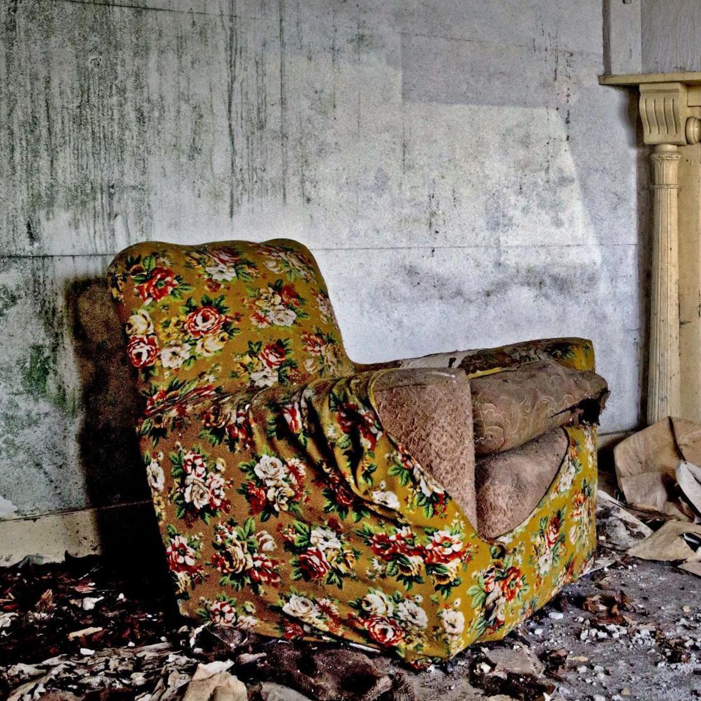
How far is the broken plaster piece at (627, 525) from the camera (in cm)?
329.7
